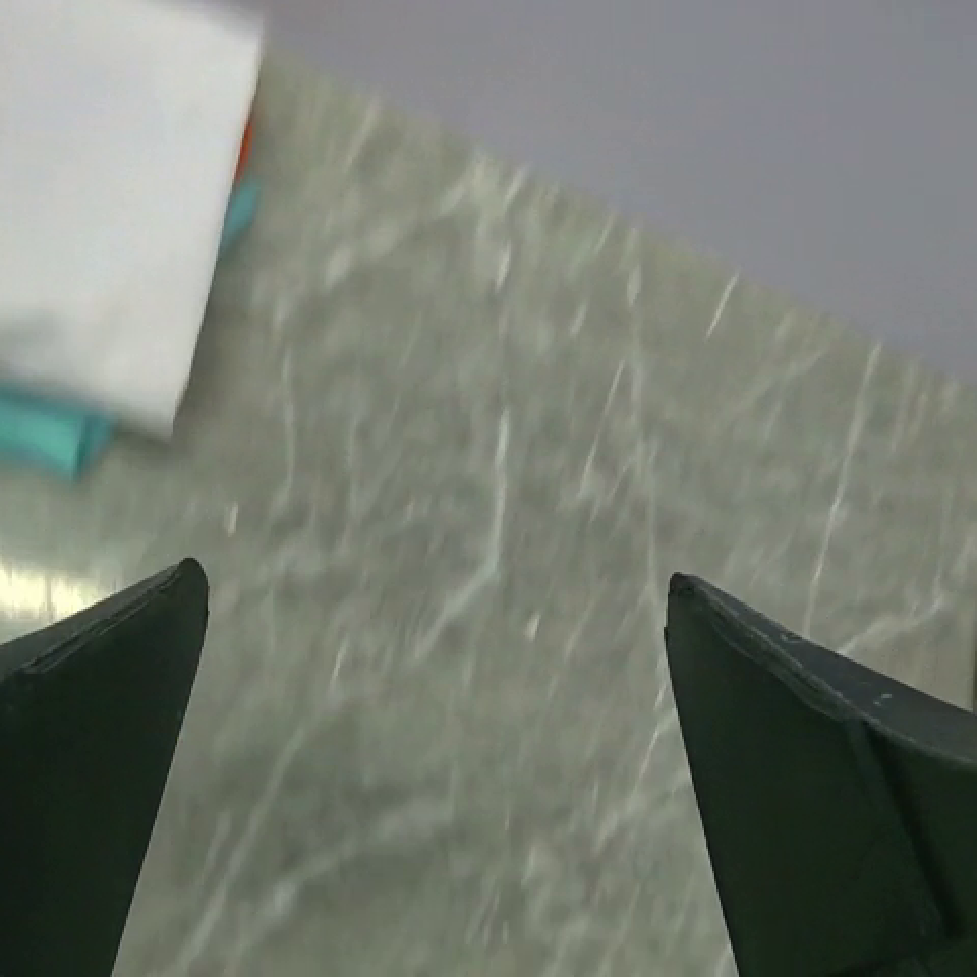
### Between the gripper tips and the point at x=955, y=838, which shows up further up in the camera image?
the gripper tips

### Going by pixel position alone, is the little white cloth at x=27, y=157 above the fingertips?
yes

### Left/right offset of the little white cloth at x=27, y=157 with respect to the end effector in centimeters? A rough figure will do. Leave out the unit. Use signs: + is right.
-17

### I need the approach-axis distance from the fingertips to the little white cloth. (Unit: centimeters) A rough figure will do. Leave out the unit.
23

